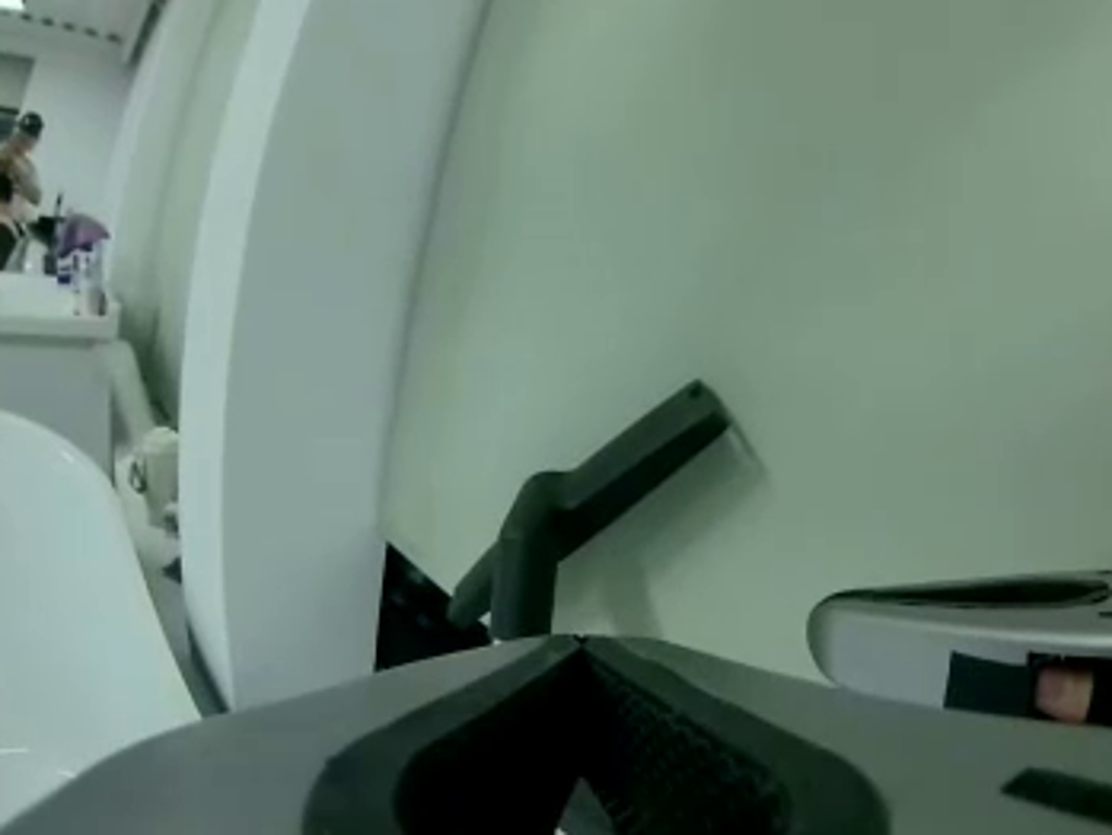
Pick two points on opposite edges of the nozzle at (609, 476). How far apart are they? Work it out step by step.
Physical size ≈ 19.2 cm
Edge pixels: (487, 614), (694, 381)
Size in the image = √((694 − 487)² + (614 − 381)²) = 312 px
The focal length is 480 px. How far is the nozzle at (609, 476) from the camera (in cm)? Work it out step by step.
Distance from the camera = focal length × physical size ÷ size in the image = 480 × 19.2 ÷ 312 = 29.5 cm
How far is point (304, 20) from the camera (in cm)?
32.6
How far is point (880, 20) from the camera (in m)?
0.223
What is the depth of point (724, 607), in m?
0.287
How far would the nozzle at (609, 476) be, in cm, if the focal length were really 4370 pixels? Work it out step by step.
Distance from the camera = focal length × physical size ÷ size in the image = 4370 × 19.2 ÷ 312 = 268.9 cm
